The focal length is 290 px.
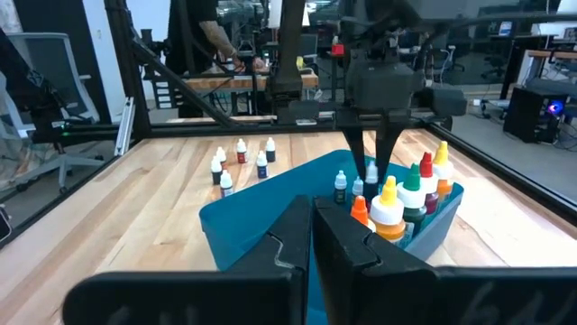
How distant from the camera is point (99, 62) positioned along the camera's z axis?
307.4 centimetres

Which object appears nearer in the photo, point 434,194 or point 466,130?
point 434,194

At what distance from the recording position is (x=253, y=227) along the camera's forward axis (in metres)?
0.37

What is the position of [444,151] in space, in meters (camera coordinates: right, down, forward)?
(0.170, -0.012, 0.316)

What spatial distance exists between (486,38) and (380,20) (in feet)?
15.37

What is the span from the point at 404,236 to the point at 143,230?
12.78 inches

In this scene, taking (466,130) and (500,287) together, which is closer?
(500,287)

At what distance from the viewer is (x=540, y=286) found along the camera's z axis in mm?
35

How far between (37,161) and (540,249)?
3.46 meters

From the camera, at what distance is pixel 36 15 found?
8.993 ft

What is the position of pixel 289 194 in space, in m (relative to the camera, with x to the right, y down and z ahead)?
(0.003, 0.043, 0.396)

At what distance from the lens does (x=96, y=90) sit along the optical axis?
3.13m

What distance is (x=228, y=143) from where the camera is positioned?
0.71 metres

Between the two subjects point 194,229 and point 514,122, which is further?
point 514,122

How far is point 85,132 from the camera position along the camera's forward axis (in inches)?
31.07

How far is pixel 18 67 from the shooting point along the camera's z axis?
68.0cm

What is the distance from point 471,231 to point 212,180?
404mm

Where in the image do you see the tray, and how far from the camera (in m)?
(342, 162), 0.453 m
